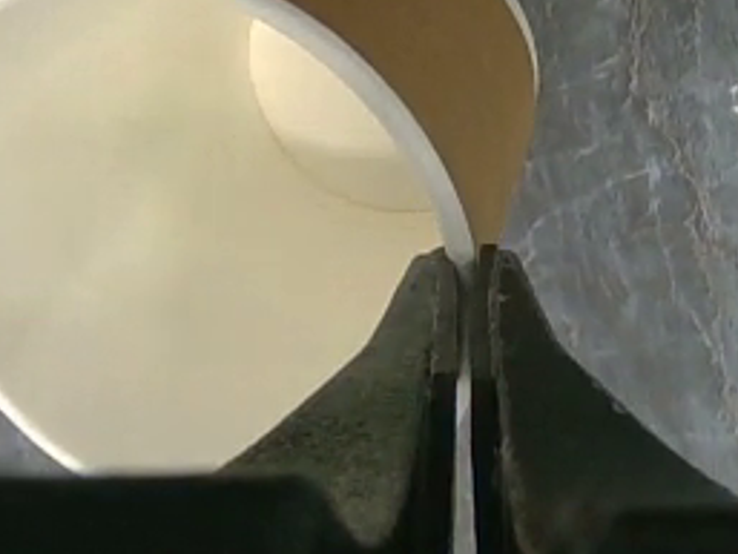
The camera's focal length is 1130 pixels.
Prompt: Please tell me whether the surface at <61, 363> or the surface at <412, 409> is farther from the camera. Answer in JSON.
Response: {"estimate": "surface at <61, 363>"}

Prompt: Estimate depth: the surface at <475, 308>. Measure in cm. A rough figure will do. Answer in JSON.
Response: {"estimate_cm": 13}

Prompt: Can you tell if the surface at <78, 228> is closer to the camera than the surface at <274, 12>? Answer in JSON.
Response: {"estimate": false}

Prompt: If I'm looking through this camera, how far away is the surface at <736, 87>? Measure in cm. A rough figure will do. Answer in JSON.
Response: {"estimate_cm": 23}

Prompt: If I'm looking through this camera, how far away is the surface at <211, 144>? Measure in cm. A rough figure will do. Answer in JSON.
Response: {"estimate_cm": 22}

Prompt: Find the real distance, not the image one, between the surface at <475, 308> and the surface at <274, 12>. Measure in cm. A rough figure will do. Answer in JSON.
Response: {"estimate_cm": 4}

